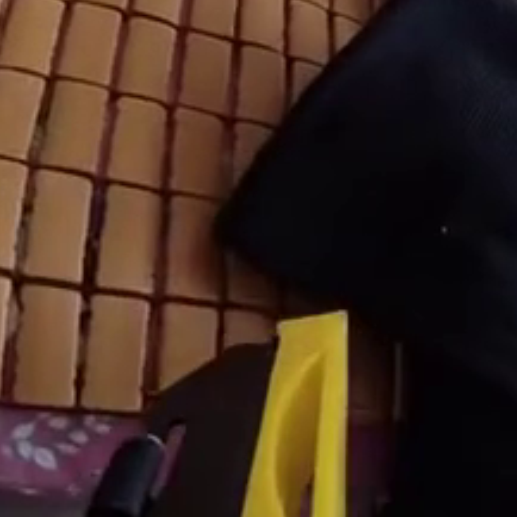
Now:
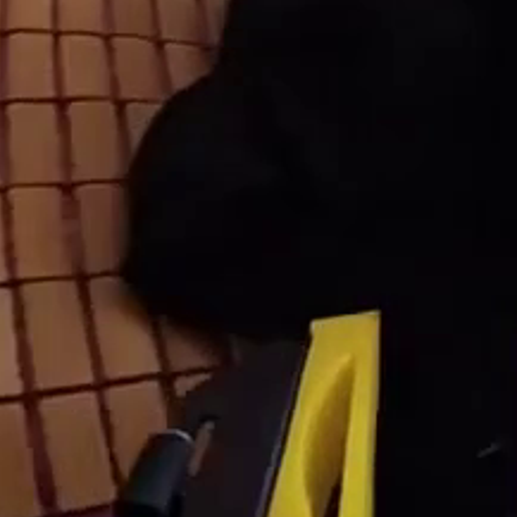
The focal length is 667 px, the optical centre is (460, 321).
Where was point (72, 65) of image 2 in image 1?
[252, 12]
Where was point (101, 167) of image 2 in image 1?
[262, 111]
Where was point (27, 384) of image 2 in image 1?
[157, 287]
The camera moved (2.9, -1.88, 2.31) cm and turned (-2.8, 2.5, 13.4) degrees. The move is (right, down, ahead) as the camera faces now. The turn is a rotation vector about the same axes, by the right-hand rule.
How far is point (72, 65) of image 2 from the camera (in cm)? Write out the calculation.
Match in image 1: (252, 12)
Lens distortion: too large to triangulate
Depth by eye ≈ 26.2 cm
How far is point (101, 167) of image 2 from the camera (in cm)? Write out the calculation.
Match in image 1: (262, 111)
Lens distortion: too large to triangulate
Depth by eye ≈ 25.4 cm
